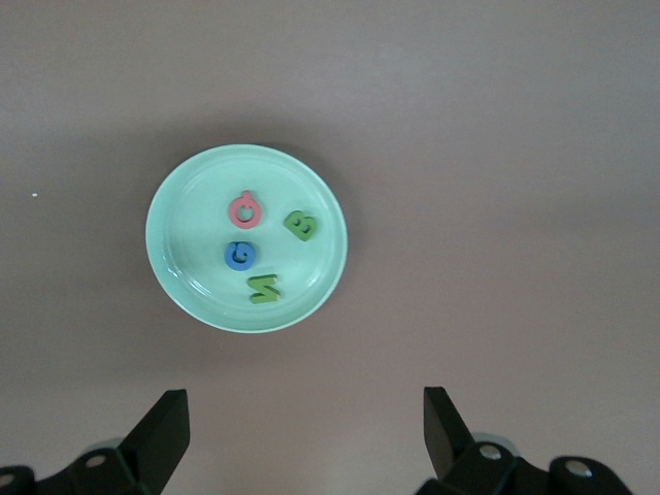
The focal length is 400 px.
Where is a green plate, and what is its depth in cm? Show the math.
Pixel: (193, 224)
Endpoints: (176, 169), (316, 309)
Apparent size = √((316 − 176)² + (309 − 169)²) = 198 px
Real size ≈ 19.6 cm
Depth = focal length × real size ÷ apparent size = 400 × 19.6 ÷ 198 = 39.6 cm
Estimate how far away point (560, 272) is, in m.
0.456
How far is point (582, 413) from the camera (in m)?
0.526
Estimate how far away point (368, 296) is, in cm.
45.2
